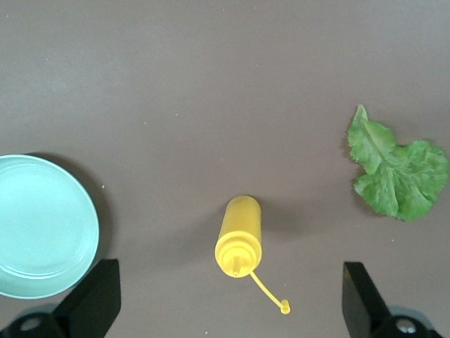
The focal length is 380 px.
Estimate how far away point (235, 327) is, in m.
0.55
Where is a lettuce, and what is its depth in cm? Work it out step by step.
Position in the image: (398, 175)
Edges: (349, 147), (438, 196)
Size in the image = √((438 - 349)² + (196 - 147)²) = 102 px
Real size ≈ 14.3 cm
Depth = focal length · real size / size in the image = 380 · 14.3 / 102 = 53.3 cm
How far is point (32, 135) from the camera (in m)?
0.51
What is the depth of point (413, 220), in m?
0.52
